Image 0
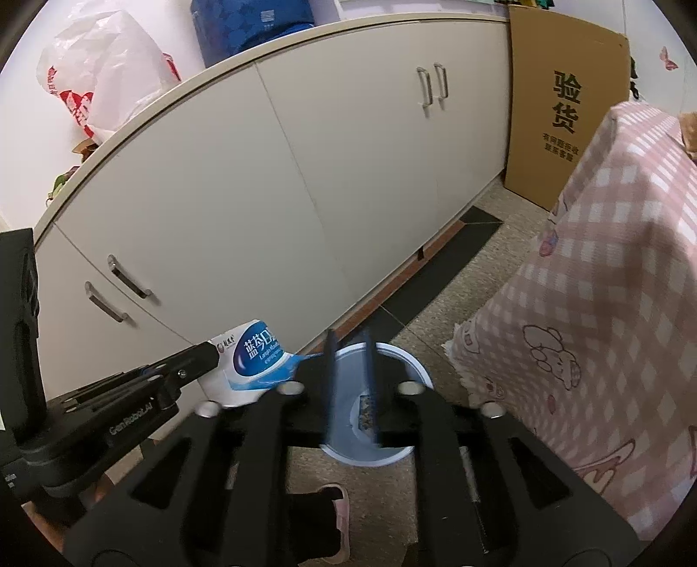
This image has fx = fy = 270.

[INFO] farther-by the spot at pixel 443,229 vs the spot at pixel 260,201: 0.515 m
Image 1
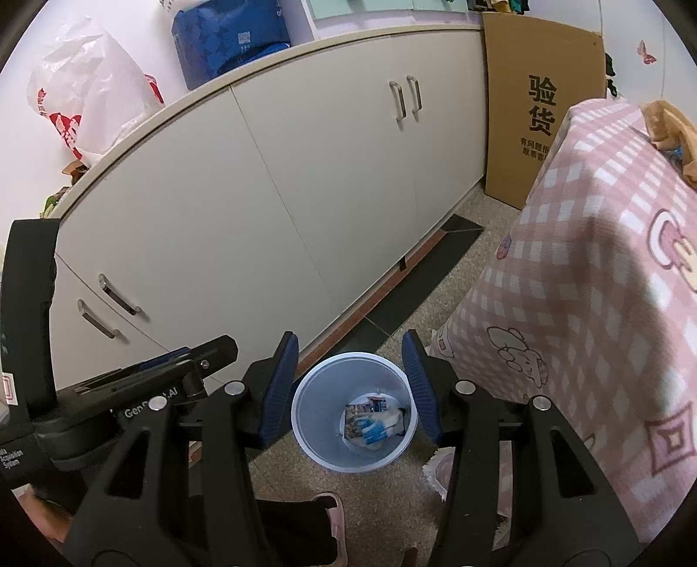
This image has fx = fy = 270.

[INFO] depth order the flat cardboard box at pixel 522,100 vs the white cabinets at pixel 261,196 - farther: the flat cardboard box
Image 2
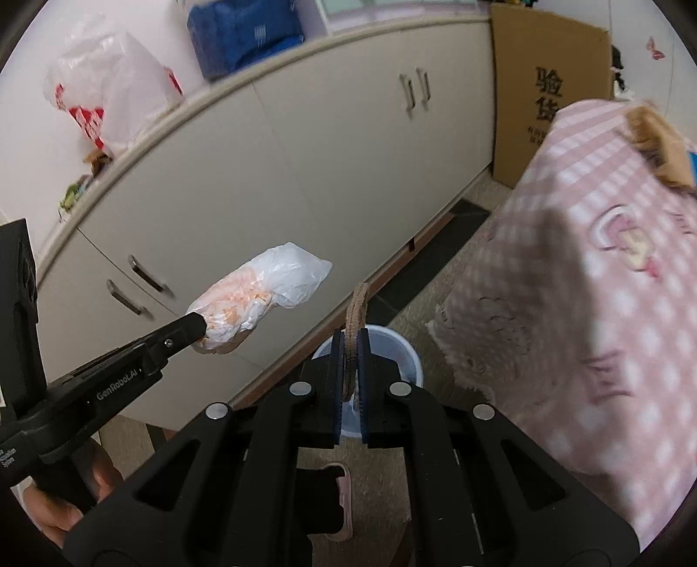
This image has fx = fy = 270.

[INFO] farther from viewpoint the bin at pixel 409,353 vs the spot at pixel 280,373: the spot at pixel 280,373
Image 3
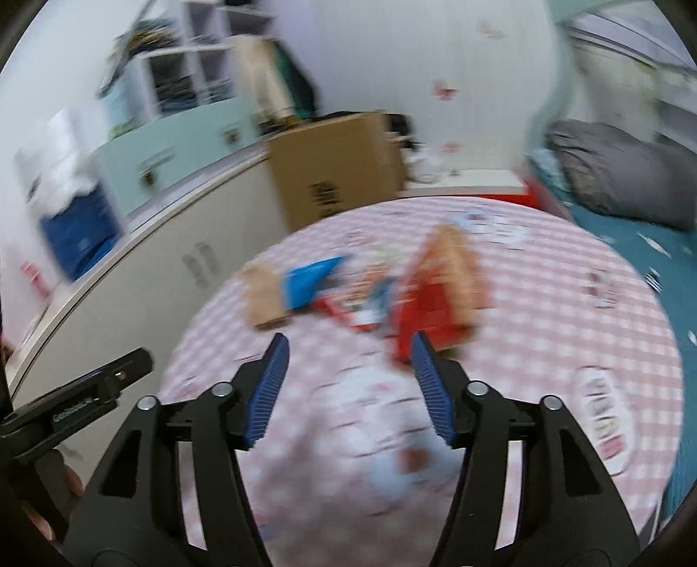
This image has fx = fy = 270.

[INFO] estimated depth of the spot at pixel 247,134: 1.017 m
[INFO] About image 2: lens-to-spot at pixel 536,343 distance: 0.191 m
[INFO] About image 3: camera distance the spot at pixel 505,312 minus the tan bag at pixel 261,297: -0.048 m
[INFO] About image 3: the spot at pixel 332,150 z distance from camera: 0.929 m
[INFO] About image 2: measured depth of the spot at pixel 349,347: 0.114 m
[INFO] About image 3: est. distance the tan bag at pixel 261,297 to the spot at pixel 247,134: 1.044 m
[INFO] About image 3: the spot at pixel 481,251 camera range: 0.294 m
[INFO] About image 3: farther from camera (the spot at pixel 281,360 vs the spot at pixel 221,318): the spot at pixel 221,318
